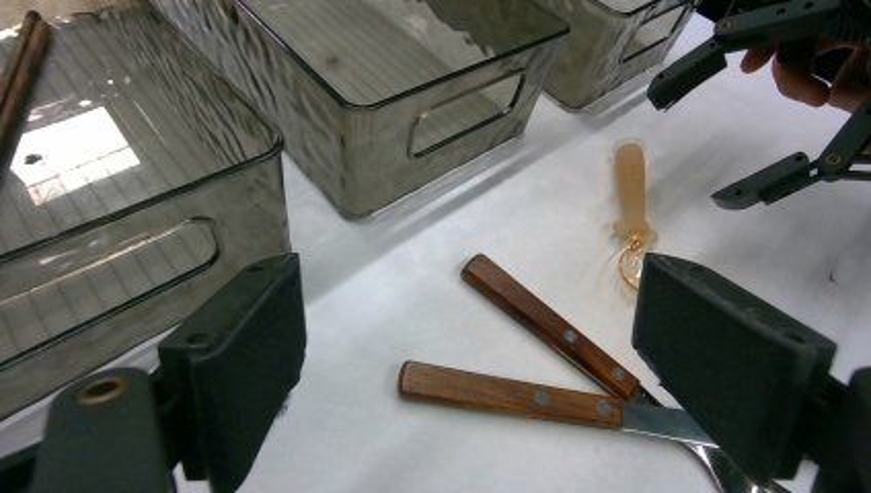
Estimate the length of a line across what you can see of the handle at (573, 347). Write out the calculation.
True span: about 9.5 cm
Edge pixels: (469, 263), (631, 393)
Span in the image = sqrt((631 - 469)^2 + (393 - 263)^2) = 208 px
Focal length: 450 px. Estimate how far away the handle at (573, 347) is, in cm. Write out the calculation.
Depth = focal length * true span / span in the image = 450 * 9.5 / 208 = 20.6 cm
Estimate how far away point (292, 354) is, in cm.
9.0
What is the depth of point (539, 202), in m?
0.272
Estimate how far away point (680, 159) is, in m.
0.321
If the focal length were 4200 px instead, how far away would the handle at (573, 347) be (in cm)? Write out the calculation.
Depth = focal length * true span / span in the image = 4200 * 9.5 / 208 = 191.8 cm
